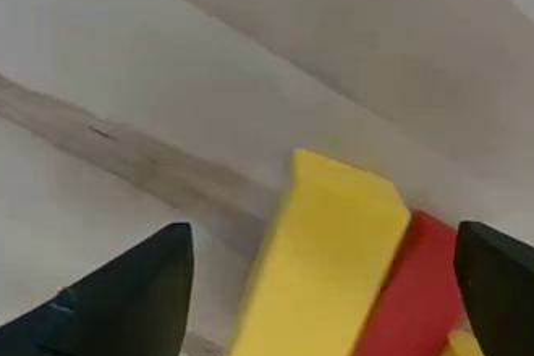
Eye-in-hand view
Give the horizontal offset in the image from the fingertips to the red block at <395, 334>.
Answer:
2.0 cm right
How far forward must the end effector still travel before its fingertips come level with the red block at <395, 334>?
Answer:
~2.8 cm
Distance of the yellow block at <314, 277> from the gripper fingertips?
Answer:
~2.1 cm
